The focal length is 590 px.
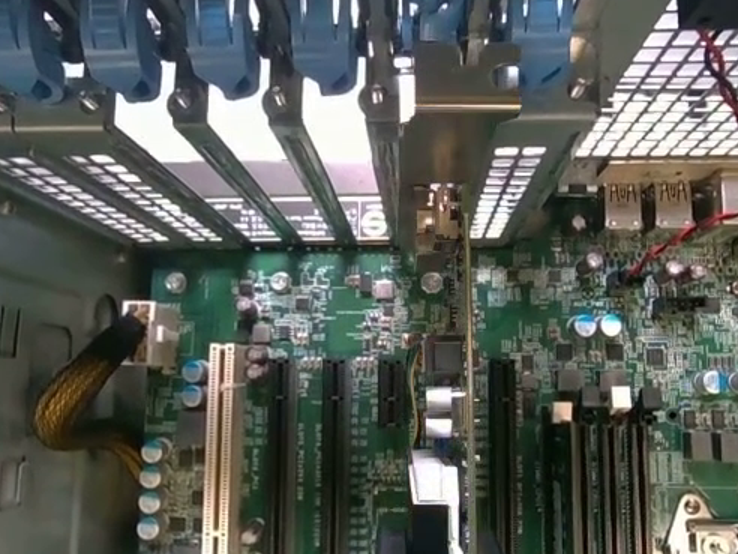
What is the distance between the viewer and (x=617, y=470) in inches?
8.05

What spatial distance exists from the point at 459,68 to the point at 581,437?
0.143 metres

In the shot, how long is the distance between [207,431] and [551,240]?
147 millimetres

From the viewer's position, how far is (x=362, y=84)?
0.124 meters

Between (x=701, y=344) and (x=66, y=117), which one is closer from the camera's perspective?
(x=66, y=117)

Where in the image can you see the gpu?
[440,403]

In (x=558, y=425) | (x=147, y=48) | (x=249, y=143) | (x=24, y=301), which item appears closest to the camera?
(x=147, y=48)

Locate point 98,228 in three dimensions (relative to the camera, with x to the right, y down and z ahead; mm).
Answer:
(-92, -16, 204)

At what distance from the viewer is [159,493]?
0.712 ft

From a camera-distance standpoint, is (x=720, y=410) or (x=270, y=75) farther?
(x=720, y=410)

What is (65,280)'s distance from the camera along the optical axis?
0.639 feet

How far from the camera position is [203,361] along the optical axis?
0.752ft

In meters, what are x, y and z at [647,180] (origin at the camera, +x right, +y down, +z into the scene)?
(0.099, -0.034, 0.207)

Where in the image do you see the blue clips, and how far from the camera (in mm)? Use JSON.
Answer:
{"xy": [330, 26], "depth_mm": 110}

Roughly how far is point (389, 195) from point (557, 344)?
9.2 centimetres

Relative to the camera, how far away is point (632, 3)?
0.376 feet

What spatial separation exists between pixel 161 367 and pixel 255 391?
0.038 metres

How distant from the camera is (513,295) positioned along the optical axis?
22.4 cm

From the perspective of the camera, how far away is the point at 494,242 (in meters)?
0.219
